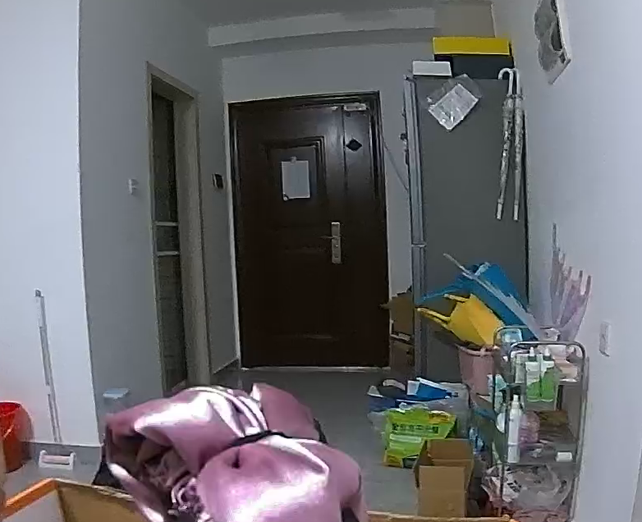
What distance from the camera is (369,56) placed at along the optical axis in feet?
15.004

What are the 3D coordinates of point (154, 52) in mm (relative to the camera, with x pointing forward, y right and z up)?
(3484, -969, 1304)

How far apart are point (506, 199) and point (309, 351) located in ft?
7.973

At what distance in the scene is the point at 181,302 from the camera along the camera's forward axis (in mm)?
3984

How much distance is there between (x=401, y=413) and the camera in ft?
8.175

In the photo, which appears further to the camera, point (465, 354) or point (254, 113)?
point (254, 113)

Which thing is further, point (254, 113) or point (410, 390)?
point (254, 113)

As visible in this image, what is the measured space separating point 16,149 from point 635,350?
2.671 meters

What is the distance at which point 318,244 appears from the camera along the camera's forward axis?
474.3 centimetres

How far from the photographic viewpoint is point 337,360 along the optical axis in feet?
15.611

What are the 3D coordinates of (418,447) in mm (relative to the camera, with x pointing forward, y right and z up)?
(2337, 396, -732)

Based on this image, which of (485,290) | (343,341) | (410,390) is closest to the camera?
(485,290)

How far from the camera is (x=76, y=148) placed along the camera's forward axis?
2.607 metres

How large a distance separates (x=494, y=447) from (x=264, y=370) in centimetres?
297.6

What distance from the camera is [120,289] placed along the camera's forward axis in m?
2.992

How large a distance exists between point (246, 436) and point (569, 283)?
2069 mm

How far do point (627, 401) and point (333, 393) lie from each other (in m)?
2.796

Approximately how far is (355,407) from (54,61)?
256.5cm

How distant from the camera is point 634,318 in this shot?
1.366 metres

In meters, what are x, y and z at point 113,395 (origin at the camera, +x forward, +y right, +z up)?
(2.812, -1.012, -0.638)

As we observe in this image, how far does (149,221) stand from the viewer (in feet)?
11.102

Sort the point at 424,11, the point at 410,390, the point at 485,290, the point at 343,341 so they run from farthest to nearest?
the point at 343,341
the point at 424,11
the point at 410,390
the point at 485,290
